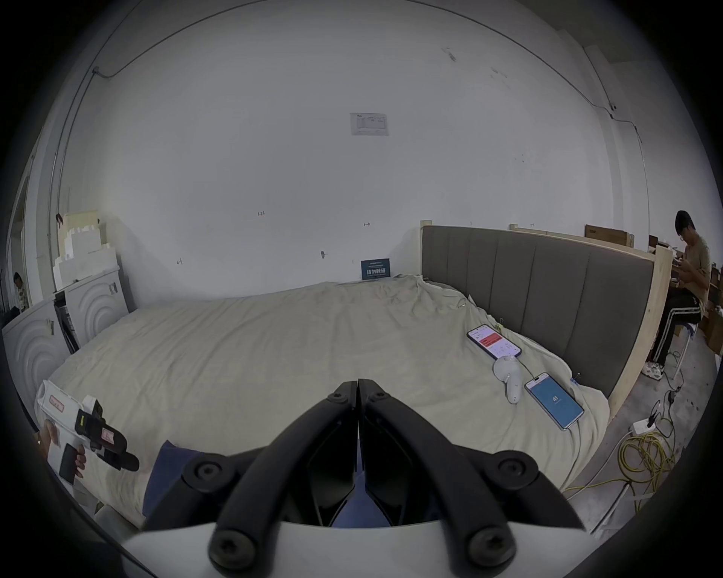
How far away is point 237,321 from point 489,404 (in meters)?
0.883

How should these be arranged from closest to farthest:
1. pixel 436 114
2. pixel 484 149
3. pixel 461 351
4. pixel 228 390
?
pixel 228 390, pixel 461 351, pixel 436 114, pixel 484 149

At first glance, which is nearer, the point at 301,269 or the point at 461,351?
the point at 461,351

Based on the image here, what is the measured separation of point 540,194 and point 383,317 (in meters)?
1.862

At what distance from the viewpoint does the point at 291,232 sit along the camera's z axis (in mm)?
1160

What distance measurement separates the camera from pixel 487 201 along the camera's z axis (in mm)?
1287

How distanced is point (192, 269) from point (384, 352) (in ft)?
4.299

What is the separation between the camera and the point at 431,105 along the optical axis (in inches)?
40.70

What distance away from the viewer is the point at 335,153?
3.506ft

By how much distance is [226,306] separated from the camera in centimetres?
96.8

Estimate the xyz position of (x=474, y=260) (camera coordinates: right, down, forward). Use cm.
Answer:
(41.1, -10.7, 70.9)

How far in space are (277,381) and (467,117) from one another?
1.838 metres

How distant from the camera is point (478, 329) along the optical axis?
1.896 feet

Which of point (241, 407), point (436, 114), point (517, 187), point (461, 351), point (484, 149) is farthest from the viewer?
point (517, 187)

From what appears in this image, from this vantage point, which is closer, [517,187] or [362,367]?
[362,367]

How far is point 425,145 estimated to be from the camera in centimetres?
112.1

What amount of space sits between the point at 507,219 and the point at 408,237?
34.30 inches

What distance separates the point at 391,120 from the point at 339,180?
528 millimetres

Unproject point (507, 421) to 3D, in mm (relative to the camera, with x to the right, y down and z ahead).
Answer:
(271, 245, 287)

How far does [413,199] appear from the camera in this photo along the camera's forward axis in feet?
3.983

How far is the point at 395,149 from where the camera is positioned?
110.8 cm

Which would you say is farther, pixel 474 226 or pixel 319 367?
pixel 474 226

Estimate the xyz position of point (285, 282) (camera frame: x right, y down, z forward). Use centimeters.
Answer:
(-45.7, -4.3, 123.2)
